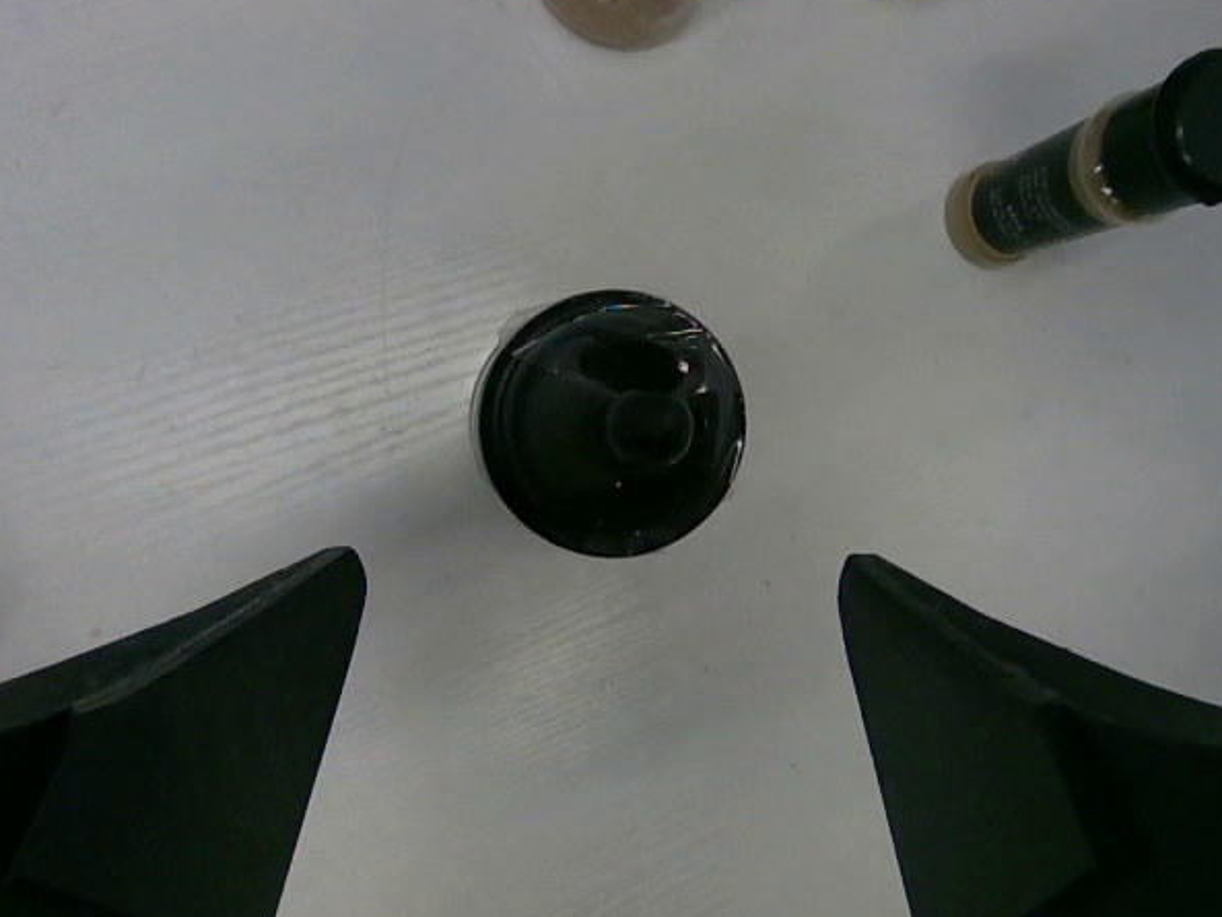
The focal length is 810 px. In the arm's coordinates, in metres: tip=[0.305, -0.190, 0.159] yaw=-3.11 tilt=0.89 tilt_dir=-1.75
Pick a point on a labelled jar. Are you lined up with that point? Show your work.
Labelled jar: pixel (619, 9)
Spot straight below the gripper: (574, 552)
Gap right in the image ~ 0.034 m
Gap up in the image ~ 0.178 m
Image right, in the arm's axes = (cos(yaw), sin(yaw)) = (cos(-3.11), sin(-3.11)) = (-1.000, -0.032)
Image up, in the arm's axes = (-sin(yaw), cos(yaw)) = (0.032, -1.000)
Move = gap right * image right + gap up * image up = 0.034 * (-1.000, -0.032) + 0.178 * (0.032, -1.000) = (-0.028, -0.179) m
New position = tip + move = (0.305, -0.190) + (-0.028, -0.179) = (0.277, -0.369) m
Length of the move = sqrt((-0.028)**2 + (-0.179)**2) = 0.181 m
Lined up (within 0.02 m)? 0.181 >= 0.02, so no
